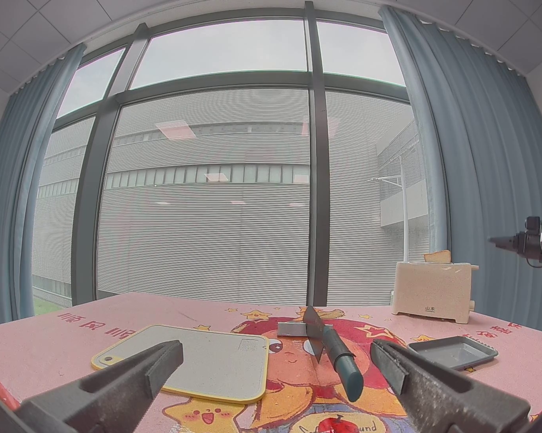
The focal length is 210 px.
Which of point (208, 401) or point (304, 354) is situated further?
point (304, 354)

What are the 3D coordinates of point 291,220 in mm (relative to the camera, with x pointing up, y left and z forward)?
(-19, -109, 1094)

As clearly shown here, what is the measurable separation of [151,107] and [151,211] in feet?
2.552

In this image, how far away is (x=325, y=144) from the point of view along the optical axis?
3.304ft

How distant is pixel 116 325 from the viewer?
1.093 ft

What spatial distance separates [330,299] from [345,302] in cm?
8.4

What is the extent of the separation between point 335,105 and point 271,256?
38.61 inches

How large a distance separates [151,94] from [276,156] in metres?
1.030

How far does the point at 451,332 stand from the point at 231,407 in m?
0.498

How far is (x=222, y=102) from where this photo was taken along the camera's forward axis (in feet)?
4.053

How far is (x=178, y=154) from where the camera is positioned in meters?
1.192

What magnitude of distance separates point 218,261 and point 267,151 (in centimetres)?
67.2

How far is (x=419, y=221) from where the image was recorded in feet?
3.316

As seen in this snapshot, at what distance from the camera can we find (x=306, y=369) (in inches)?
9.94

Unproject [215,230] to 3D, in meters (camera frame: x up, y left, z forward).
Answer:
(-0.075, 0.304, 1.101)

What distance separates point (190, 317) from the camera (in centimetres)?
45.0

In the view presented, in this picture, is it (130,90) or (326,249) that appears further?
(130,90)

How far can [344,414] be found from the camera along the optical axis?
153 millimetres

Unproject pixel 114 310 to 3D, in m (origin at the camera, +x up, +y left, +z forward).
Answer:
(-0.234, 0.411, 0.421)

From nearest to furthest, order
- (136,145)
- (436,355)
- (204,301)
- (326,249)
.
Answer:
(436,355)
(204,301)
(326,249)
(136,145)

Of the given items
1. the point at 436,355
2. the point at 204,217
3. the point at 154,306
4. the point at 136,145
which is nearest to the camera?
the point at 436,355

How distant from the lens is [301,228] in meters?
1.085
